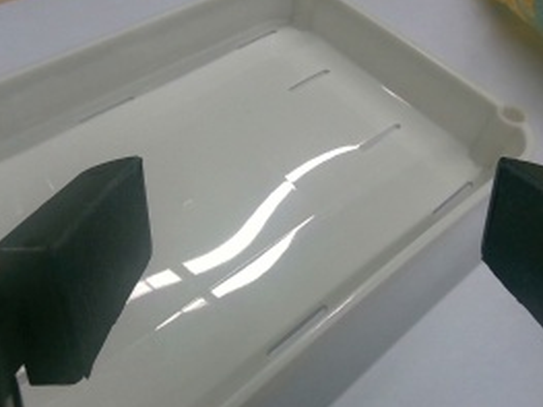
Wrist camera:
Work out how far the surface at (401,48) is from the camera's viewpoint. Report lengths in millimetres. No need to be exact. 269 millimeters.
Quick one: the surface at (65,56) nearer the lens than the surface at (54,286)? No.
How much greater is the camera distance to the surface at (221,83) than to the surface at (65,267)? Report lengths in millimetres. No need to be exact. 220 millimeters.
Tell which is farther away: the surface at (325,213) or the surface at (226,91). The surface at (226,91).
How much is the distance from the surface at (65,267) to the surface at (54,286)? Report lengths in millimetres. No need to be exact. 3 millimeters.
